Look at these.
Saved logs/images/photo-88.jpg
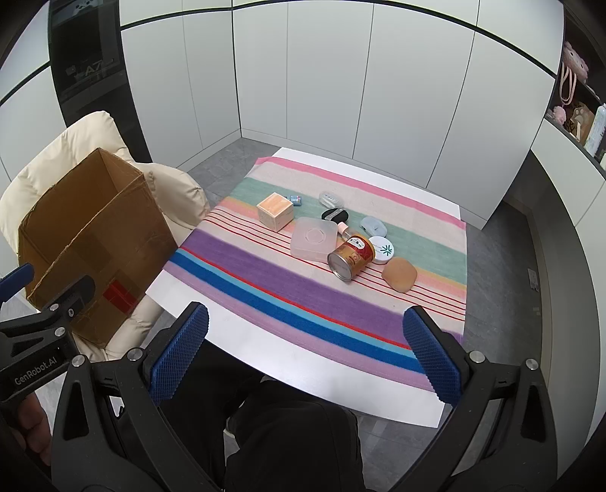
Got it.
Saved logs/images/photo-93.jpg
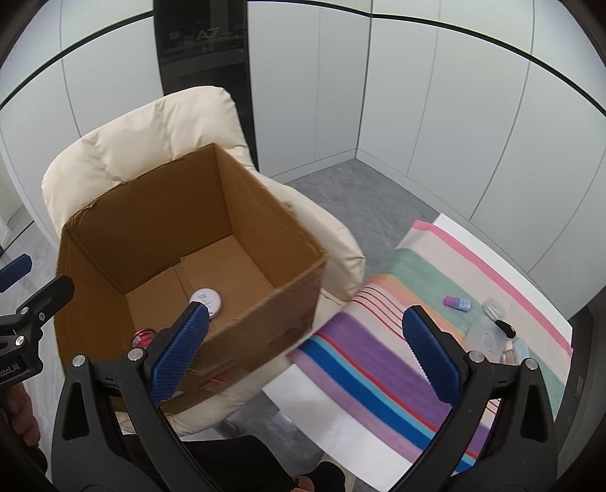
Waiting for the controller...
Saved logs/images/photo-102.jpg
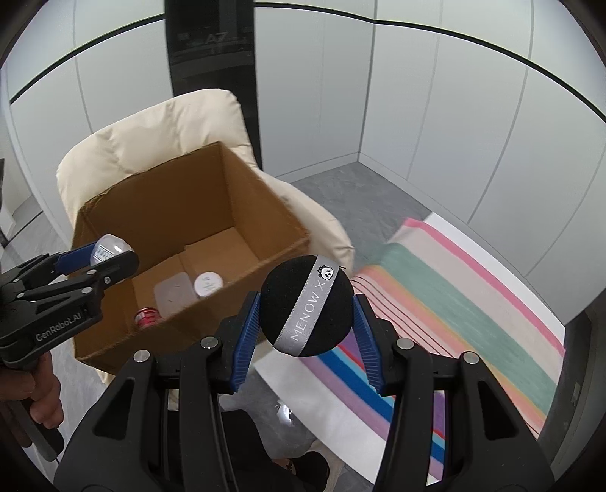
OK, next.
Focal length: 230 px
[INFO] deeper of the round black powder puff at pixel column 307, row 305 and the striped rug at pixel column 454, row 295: The striped rug
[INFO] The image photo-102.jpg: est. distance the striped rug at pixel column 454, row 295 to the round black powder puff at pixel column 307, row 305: 16 in
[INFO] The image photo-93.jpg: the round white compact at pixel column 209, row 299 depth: 14 in
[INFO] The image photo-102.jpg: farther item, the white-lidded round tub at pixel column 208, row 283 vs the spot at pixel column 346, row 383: The white-lidded round tub at pixel column 208, row 283
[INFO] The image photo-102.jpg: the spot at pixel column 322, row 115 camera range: 46 in
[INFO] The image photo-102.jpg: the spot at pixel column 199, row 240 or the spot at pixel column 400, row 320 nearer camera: The spot at pixel column 400, row 320
